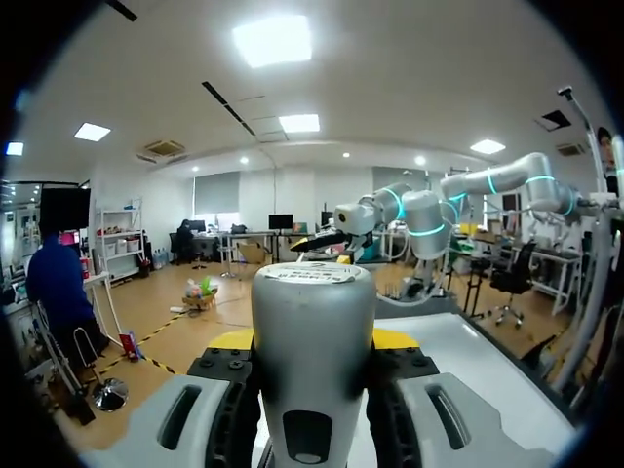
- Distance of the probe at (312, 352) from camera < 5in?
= yes
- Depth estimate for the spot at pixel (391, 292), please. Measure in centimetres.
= 256.8
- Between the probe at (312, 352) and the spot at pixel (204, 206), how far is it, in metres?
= 5.848
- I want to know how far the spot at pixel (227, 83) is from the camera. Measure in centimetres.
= 162.8
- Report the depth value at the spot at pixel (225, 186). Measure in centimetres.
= 492.1
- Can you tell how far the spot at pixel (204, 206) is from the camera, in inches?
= 194.9
